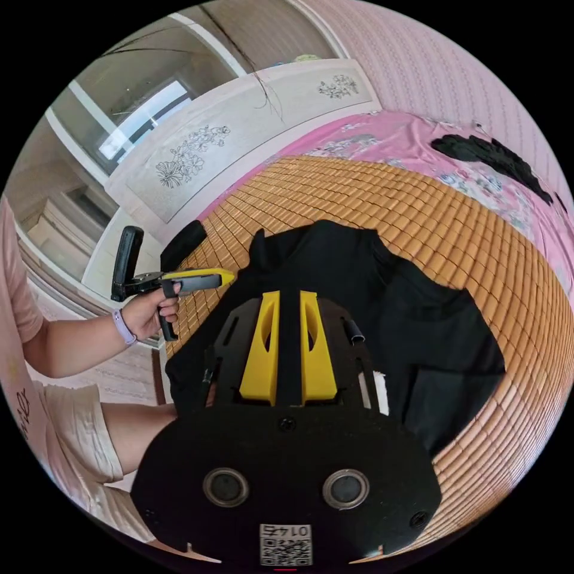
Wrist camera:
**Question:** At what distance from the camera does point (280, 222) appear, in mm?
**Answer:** It's 454 millimetres away.

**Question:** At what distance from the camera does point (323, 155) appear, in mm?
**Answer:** It's 571 millimetres away.

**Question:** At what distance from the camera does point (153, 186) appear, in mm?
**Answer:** It's 576 millimetres away.

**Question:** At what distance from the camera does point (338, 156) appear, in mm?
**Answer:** It's 518 millimetres away.

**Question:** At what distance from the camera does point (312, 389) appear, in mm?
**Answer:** It's 59 millimetres away.

